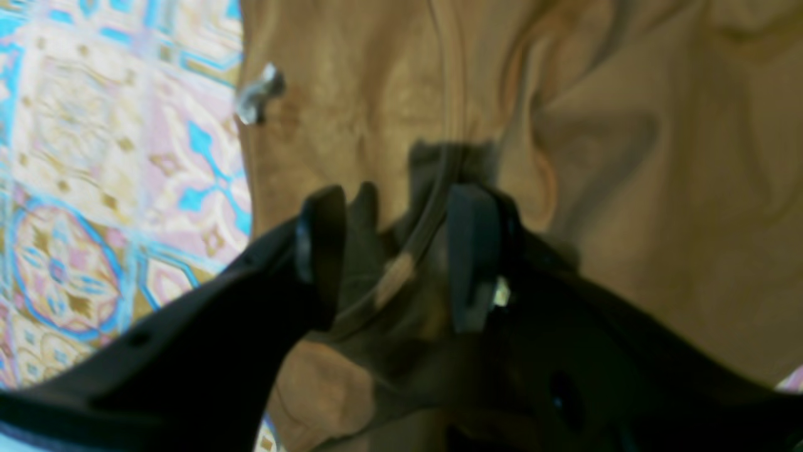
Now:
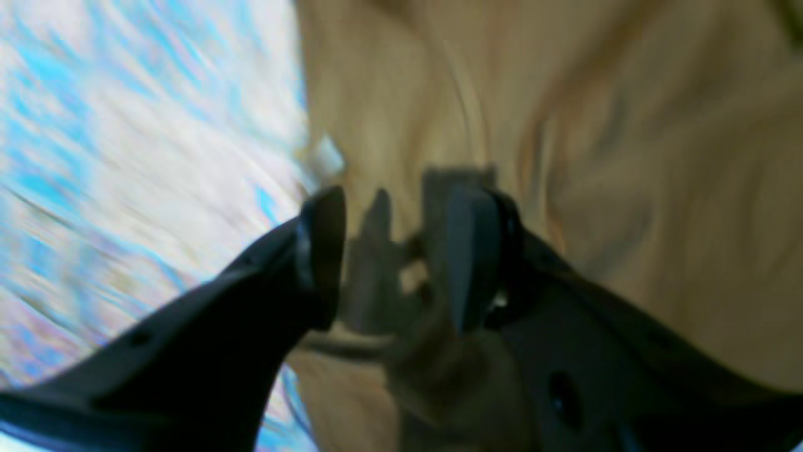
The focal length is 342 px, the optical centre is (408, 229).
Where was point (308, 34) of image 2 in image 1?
out of view
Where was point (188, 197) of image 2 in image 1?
[102, 138]
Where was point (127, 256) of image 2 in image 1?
[40, 212]
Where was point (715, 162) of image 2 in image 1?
[730, 77]
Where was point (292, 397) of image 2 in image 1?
hidden
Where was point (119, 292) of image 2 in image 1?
[37, 255]
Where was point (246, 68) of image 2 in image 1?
out of view
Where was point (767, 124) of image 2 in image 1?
[794, 27]
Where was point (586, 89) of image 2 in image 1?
out of view
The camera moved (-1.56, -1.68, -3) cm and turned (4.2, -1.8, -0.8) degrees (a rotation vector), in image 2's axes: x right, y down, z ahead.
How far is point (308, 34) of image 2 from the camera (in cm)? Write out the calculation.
Same point in image 1: out of view, so can't triangulate
Depth ≈ 18.3 cm
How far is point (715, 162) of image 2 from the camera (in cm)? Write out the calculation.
Same point in image 1: (730, 77)
Lens distortion: small
Corrected for the turn = (730, 77) rotated by (-4.2, 1.8, 0.8) degrees = (743, 107)
Parallax in y = 107 − 162 = -55 px
Pixels from centre = 107 − 229 = -122 px
Depth = (focal length × move down − pixels from centre × move ahead) ÷ parallax = (342 × (-1.68) − (-122) × (-3)) ÷ (-55) = (-574.56 − 366) ÷ (-55) = -940.56 ÷ (-55) = 17.1 cm
